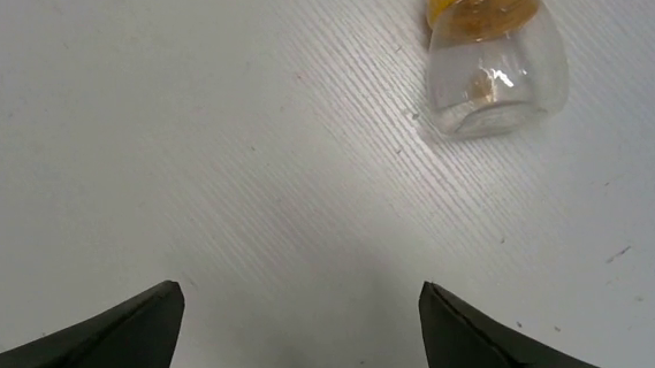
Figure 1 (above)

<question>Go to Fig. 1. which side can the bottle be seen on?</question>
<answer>right</answer>
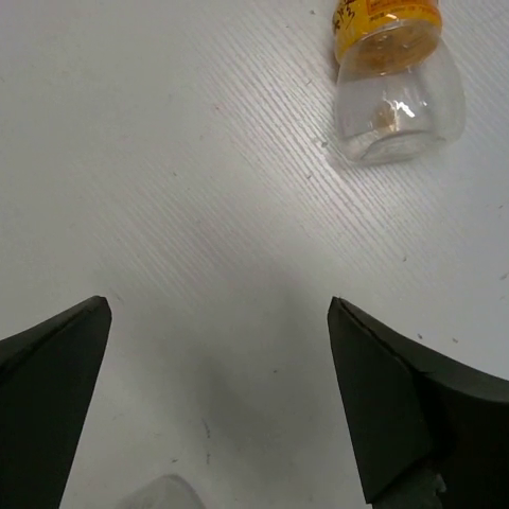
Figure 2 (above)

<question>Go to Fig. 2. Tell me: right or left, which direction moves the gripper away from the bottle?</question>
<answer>left</answer>
